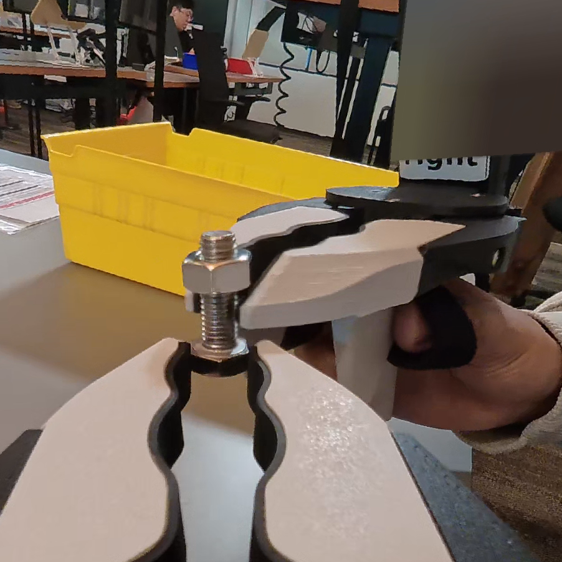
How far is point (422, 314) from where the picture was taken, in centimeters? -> 16.9 cm, roughly.
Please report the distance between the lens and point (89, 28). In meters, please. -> Close to 2.915 m.
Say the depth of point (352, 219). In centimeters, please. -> Close to 20.9 cm.
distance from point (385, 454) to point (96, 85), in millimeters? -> approx 3082 mm
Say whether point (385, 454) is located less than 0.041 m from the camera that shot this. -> Nope
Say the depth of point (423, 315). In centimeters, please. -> Point (423, 315) sits about 16.9 cm away.
